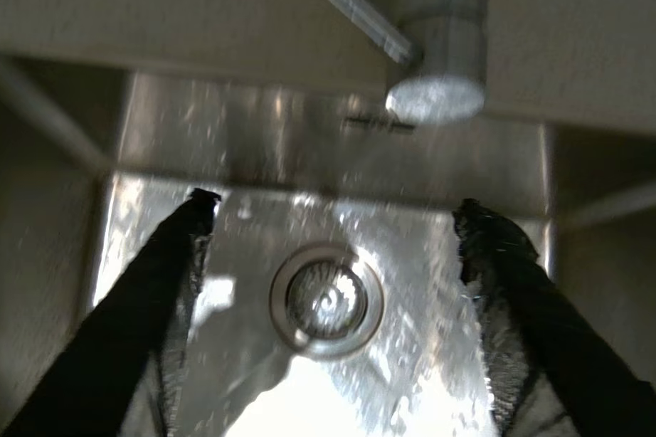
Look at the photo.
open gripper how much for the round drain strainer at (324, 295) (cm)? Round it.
Probably around 11 cm.

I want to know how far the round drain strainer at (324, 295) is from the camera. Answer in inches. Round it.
It's about 18 in away.

